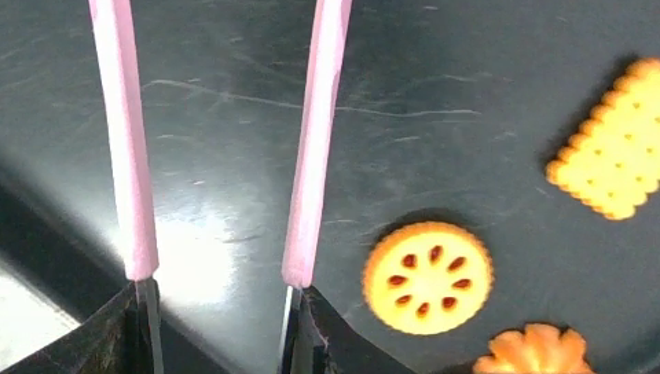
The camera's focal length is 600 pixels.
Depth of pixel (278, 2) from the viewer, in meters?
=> Estimated at 0.196 m.
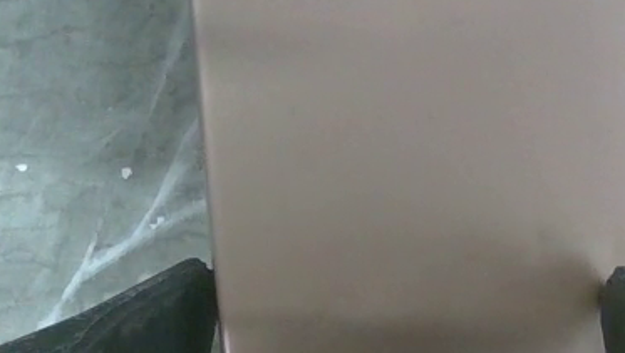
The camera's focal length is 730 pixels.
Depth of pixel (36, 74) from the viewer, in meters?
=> Estimated at 0.185 m.
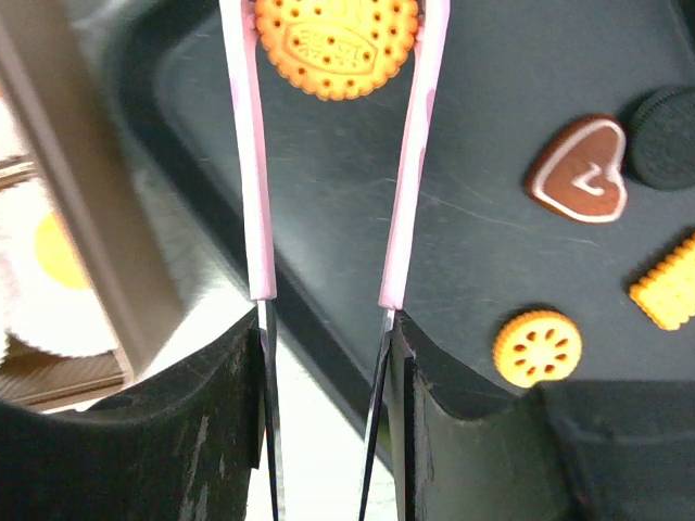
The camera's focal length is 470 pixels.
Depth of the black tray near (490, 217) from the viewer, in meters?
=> Estimated at 0.230 m.
